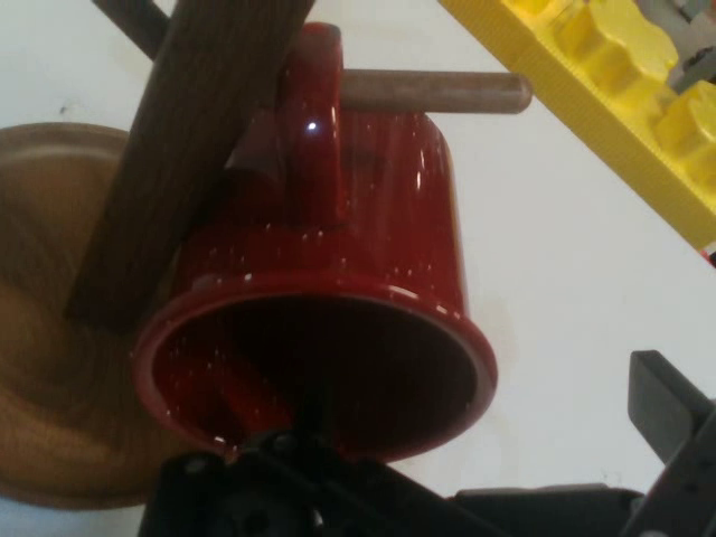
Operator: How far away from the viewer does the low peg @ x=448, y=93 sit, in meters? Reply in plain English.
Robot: The camera is separated from the low peg @ x=448, y=93 by 0.152 m.
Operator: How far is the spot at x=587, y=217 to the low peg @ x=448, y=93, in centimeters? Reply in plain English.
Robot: Measured point to point, the spot at x=587, y=217 and the low peg @ x=448, y=93 are 32.0 cm apart.
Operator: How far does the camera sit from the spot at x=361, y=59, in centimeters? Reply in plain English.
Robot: The spot at x=361, y=59 has a depth from the camera of 41.4 cm.
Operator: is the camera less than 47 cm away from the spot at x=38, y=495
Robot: Yes.
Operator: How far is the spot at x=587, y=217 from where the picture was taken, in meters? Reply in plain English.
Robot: The spot at x=587, y=217 sits 0.444 m from the camera.
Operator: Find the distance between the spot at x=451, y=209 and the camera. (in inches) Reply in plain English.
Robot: The depth of the spot at x=451, y=209 is 7.8 in.
